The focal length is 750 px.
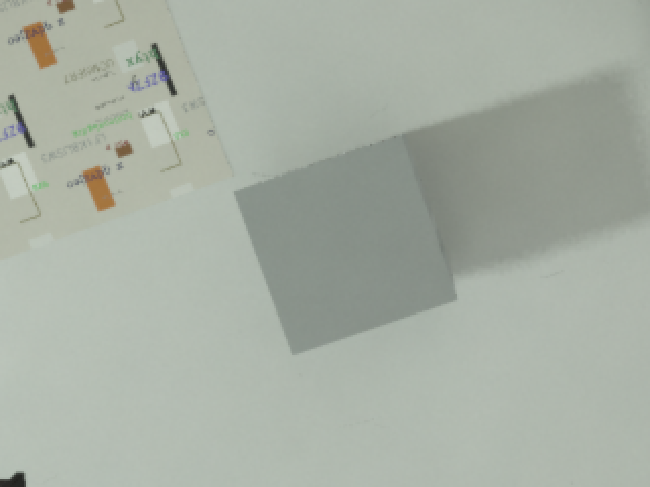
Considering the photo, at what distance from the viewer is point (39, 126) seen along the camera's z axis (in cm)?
26.9

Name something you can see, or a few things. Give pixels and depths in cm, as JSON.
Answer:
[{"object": "cube", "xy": [348, 244], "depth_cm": 21.2}]

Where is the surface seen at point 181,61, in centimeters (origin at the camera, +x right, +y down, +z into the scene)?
(-4.7, -6.2, 26.0)

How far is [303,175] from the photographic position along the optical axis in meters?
0.211

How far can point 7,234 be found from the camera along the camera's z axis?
277 mm

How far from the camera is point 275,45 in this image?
0.255 m

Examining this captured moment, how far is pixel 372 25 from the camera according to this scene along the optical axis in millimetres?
249

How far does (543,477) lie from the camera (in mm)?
267

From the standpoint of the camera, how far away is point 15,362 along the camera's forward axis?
28.4 centimetres

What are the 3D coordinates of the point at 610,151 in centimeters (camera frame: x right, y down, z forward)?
(9.8, -3.2, 24.6)

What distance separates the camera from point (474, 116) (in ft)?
0.820
